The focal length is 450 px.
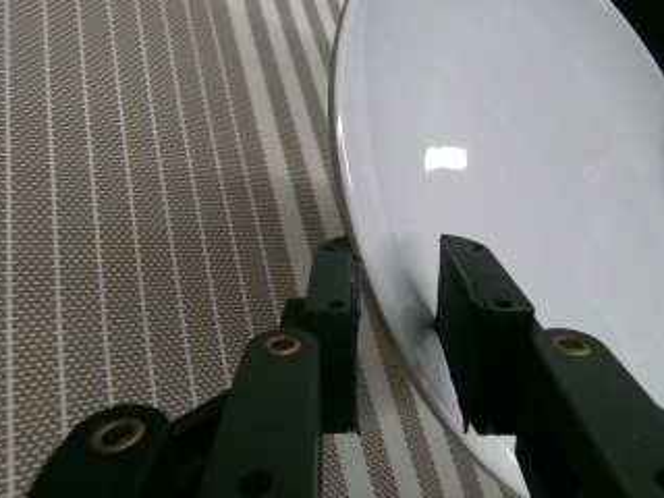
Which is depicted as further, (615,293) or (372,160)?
(615,293)

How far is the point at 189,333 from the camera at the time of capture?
6.71 inches

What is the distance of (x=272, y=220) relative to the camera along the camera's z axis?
0.695 ft

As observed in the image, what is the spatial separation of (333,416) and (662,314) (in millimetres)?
166

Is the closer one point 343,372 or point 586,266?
point 343,372

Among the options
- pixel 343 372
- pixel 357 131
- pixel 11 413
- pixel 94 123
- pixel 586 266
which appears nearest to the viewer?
pixel 343 372

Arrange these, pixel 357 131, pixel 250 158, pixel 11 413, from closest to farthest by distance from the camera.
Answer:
1. pixel 357 131
2. pixel 11 413
3. pixel 250 158

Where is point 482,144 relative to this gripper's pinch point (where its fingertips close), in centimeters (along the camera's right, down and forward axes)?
(3.6, -4.4, 4.2)

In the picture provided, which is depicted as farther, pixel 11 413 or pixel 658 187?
pixel 658 187

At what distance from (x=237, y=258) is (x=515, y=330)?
142 millimetres

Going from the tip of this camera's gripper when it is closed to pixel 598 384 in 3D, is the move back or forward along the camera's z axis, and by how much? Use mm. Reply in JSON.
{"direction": "back", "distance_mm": 55}

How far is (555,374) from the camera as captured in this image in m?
0.060

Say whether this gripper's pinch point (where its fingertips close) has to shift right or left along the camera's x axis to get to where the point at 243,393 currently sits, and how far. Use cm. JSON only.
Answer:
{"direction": "left", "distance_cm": 2.8}

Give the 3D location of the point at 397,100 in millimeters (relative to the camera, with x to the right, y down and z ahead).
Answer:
(18, -40, 121)

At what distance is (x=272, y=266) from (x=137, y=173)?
0.067 m

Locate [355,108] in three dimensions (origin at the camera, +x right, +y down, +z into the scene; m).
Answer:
(0.005, -0.031, 0.099)

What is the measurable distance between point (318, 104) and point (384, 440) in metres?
0.185

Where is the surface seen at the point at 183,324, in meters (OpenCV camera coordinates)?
(-0.055, 0.028, 0.171)

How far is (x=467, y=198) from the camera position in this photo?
14.2cm

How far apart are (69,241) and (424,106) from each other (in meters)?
0.130

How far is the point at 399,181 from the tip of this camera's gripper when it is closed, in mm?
25

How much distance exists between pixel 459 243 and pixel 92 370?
4.94 inches

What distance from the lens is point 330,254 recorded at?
0.092m

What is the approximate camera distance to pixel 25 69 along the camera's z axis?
18.5cm

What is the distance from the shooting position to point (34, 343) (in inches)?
5.74

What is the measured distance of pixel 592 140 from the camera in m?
0.185

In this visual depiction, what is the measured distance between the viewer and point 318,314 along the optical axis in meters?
0.074
